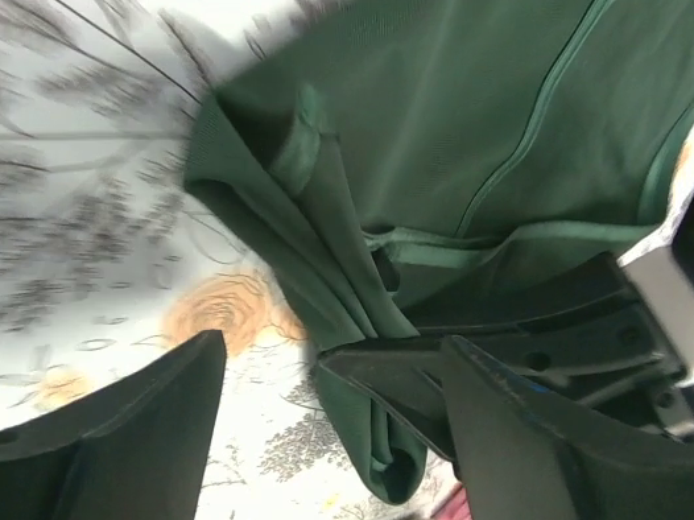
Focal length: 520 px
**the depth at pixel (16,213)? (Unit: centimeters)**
Roughly 11.8 cm

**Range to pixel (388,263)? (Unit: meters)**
Roughly 0.198 m

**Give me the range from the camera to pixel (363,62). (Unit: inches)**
Roughly 5.8 in

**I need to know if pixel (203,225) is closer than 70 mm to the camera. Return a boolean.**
False

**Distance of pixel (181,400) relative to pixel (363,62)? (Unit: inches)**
Roughly 4.0 in

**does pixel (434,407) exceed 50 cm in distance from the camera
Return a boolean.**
False

